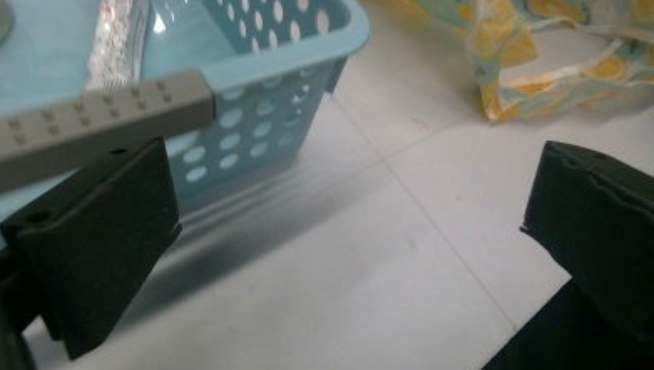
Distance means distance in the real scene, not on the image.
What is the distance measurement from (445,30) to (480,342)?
227 millimetres

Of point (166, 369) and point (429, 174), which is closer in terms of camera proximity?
point (166, 369)

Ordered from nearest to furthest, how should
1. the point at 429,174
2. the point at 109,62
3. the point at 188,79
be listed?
the point at 188,79 < the point at 109,62 < the point at 429,174

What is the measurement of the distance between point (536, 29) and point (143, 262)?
0.353 m

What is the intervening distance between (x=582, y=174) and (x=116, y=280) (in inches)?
3.52

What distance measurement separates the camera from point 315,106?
0.518 feet

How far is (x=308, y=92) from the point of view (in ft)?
0.474

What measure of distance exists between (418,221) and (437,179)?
3.1 cm

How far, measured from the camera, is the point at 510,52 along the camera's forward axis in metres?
0.230

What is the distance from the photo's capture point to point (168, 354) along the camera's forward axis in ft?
0.437

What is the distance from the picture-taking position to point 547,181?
3.01 inches

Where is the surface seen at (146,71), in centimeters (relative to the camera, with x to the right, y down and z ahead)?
(-9.8, -6.2, 19.4)

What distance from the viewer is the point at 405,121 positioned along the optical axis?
8.77 inches

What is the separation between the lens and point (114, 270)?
0.065 m

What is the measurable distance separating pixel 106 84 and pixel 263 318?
0.124 meters

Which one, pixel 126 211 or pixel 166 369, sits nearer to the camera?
pixel 126 211

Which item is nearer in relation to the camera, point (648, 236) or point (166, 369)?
point (648, 236)

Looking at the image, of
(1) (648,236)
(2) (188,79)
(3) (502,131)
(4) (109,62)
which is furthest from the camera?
(3) (502,131)

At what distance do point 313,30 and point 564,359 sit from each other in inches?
7.37

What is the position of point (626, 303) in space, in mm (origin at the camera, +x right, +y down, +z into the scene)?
(51, 20, 62)

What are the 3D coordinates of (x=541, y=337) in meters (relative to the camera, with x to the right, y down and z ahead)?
(0.102, 0.072, 0.172)

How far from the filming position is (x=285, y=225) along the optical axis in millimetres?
170

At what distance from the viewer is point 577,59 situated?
30.3 cm
